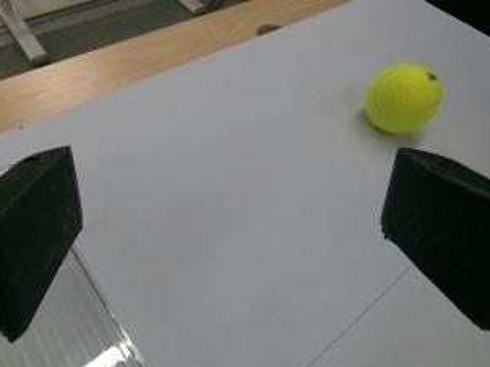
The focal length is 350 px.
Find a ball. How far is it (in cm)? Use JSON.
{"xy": [403, 98], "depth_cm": 31.8}
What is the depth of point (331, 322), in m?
0.244
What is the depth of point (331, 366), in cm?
22.8
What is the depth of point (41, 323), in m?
0.224
